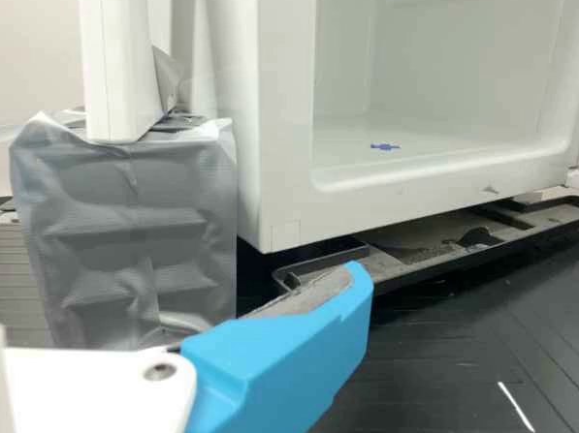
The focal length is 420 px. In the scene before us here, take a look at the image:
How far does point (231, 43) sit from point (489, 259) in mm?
214

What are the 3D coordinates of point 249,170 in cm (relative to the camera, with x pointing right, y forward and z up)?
(-2.2, 23.0, 2.5)

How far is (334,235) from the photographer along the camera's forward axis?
26.2 cm

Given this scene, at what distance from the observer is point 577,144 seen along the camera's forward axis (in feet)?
1.215

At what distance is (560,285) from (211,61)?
26.7cm

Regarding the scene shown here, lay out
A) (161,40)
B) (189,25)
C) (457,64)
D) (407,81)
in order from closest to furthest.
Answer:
1. (189,25)
2. (161,40)
3. (457,64)
4. (407,81)

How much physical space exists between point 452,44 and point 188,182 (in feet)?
1.223

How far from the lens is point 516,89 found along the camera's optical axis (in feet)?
1.309

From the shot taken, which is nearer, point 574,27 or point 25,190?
point 25,190

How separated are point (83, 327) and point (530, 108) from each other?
399 mm

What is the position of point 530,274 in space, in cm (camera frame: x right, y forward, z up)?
(16.9, 29.7, -4.1)

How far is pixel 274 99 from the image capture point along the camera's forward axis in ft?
0.713

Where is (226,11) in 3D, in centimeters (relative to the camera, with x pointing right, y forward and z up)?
(-3.3, 22.3, 10.7)

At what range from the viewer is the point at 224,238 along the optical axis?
0.707ft

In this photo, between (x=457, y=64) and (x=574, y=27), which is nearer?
(x=574, y=27)

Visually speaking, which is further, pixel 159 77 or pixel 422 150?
pixel 422 150

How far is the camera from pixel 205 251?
21.5 cm

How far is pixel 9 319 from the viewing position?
0.863 ft

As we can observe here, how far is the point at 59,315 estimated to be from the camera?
0.205 meters

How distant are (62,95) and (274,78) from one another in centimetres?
76.5

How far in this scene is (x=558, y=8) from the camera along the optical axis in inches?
14.07

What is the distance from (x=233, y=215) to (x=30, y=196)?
0.286 ft

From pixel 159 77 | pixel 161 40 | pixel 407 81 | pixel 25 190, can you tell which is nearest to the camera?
pixel 25 190
